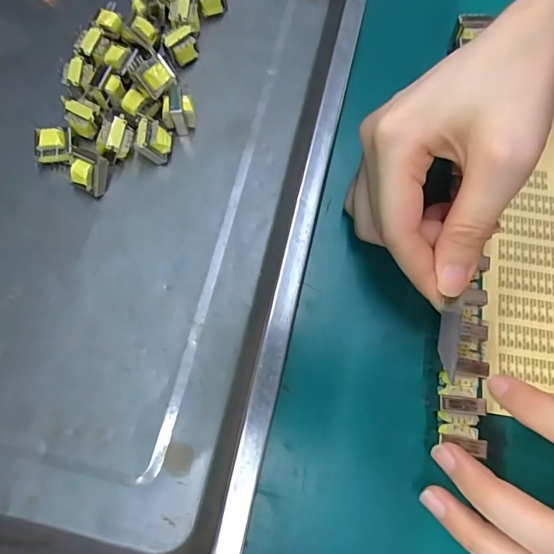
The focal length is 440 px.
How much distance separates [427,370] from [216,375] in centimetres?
10.3

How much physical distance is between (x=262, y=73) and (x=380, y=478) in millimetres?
233

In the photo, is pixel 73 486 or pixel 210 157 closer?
pixel 73 486

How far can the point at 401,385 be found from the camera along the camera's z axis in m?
0.219

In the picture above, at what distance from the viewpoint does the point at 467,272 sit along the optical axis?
0.188 meters

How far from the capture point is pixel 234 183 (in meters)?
0.242

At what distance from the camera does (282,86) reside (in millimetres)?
260

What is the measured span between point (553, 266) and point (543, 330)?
37mm

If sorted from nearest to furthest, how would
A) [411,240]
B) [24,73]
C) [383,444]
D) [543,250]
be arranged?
[411,240]
[383,444]
[543,250]
[24,73]

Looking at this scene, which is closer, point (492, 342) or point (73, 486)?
point (73, 486)

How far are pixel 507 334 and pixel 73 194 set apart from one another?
0.786 feet

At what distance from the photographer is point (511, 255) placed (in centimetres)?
23.4

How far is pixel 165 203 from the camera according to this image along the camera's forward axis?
24.0 centimetres

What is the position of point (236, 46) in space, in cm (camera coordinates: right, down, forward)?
(-2.5, -14.5, 27.4)

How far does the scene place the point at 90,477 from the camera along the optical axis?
19.4 cm

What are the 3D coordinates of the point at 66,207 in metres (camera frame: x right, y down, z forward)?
(-0.114, -0.038, 0.236)

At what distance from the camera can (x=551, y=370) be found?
0.709 ft

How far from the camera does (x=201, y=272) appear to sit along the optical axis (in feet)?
0.742

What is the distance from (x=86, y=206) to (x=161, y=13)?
131mm

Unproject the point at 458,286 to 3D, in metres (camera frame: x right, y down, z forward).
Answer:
(0.078, 0.004, 0.189)

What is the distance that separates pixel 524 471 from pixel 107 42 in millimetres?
312

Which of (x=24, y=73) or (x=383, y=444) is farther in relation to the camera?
(x=24, y=73)

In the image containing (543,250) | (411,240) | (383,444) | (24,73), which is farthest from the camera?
(24,73)
